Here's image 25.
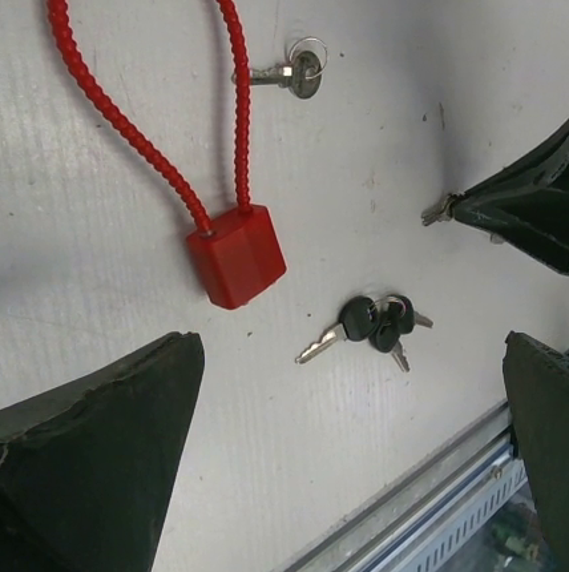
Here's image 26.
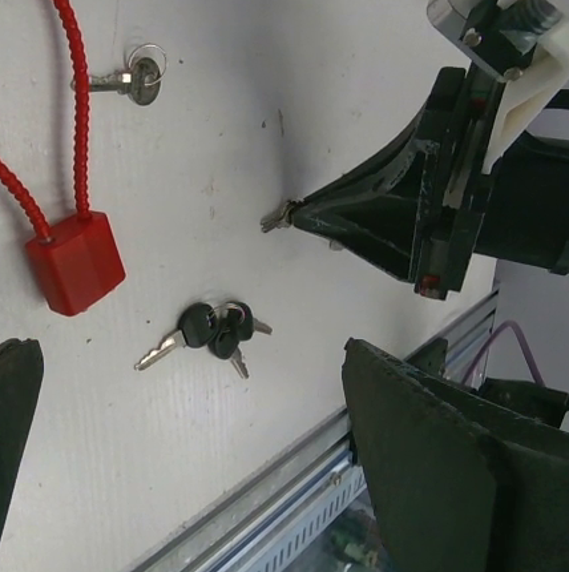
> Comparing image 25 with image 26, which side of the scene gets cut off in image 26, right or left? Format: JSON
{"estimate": "left"}
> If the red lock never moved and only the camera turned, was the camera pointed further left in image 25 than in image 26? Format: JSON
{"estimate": "yes"}
